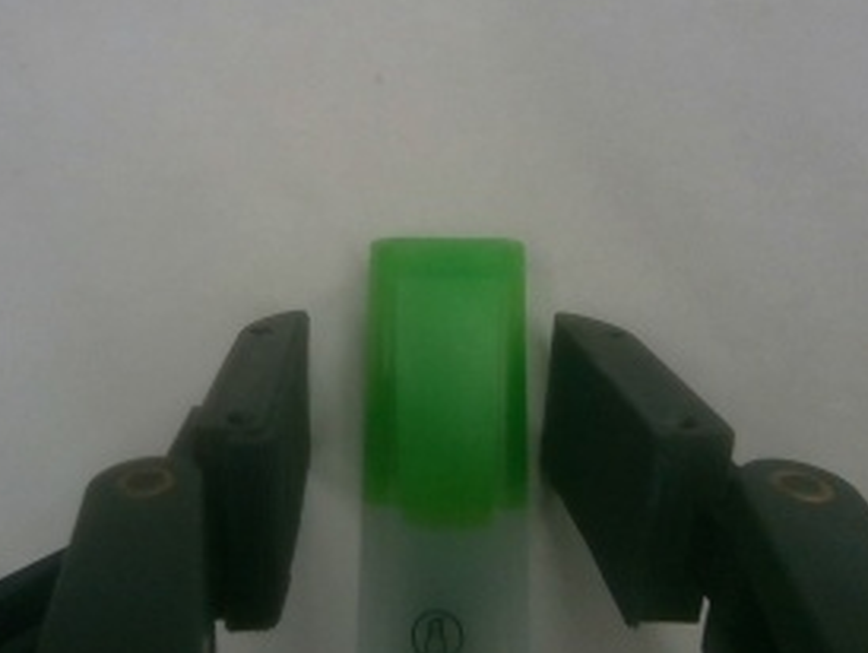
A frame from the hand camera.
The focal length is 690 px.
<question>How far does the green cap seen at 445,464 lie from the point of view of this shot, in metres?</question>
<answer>0.095</answer>
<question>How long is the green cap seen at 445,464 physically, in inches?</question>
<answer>1.6</answer>
